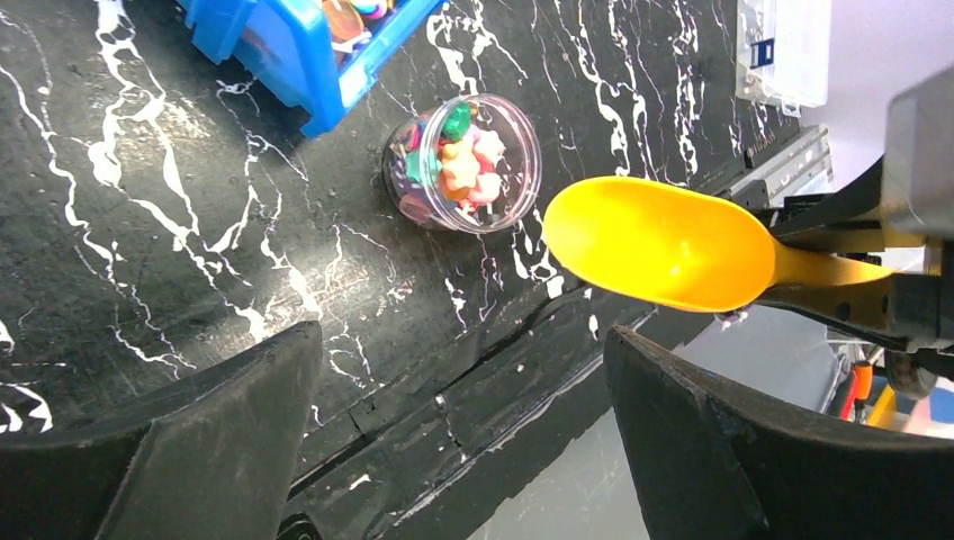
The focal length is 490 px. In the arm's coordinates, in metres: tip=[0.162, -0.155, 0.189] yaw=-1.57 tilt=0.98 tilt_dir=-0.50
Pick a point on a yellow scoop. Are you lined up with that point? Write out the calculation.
Yellow scoop: at (660, 242)
Spot straight below the gripper: (295, 289)
Offset right in the picture ≈ 0.151 m
Offset up in the picture ≈ 0.028 m
Picture right, in the arm's axes = (cos(yaw), sin(yaw)) = (cos(-1.57), sin(-1.57)) = (0.001, -1.000)
Picture up, in the arm's axes = (-sin(yaw), cos(yaw)) = (1.000, 0.001)
Move = offset right · picture right + offset up · picture up = 0.151 · (0.001, -1.000) + 0.028 · (1.000, 0.001) = (0.028, -0.151) m
Target = tip + move = (0.162, -0.155) + (0.028, -0.151) = (0.190, -0.306) m
Distance to move = √(0.028² + (-0.151)²) = 0.154 m
Lined up (within 0.02 m)? 0.154 ≥ 0.02, so no
